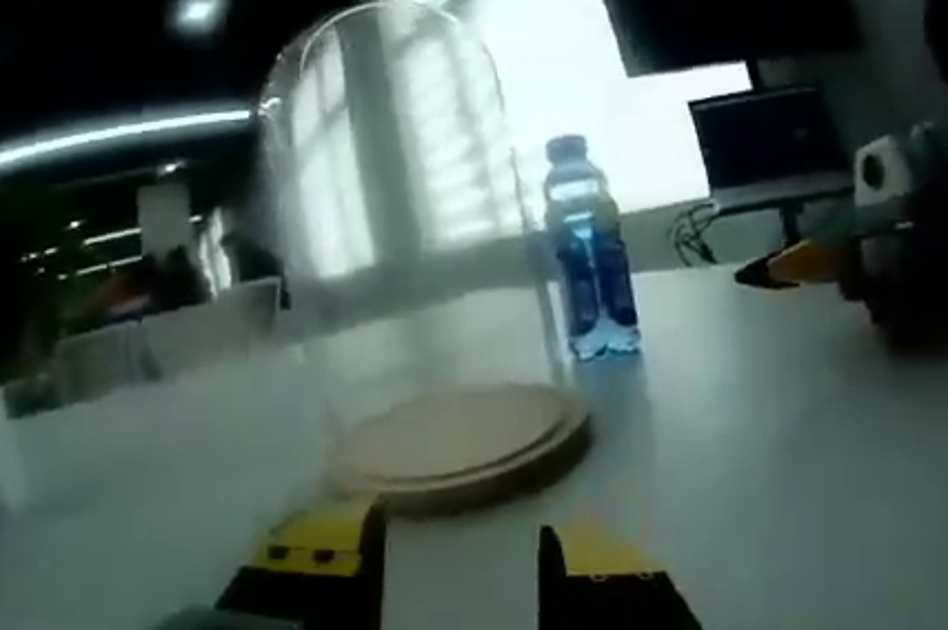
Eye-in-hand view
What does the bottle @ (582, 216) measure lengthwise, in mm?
212 millimeters
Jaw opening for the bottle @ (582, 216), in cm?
6.4 centimeters
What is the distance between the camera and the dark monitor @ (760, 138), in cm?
94.6 centimeters
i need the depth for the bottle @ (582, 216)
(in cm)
42.2 centimeters
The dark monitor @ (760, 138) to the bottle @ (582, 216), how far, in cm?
86.8 centimeters
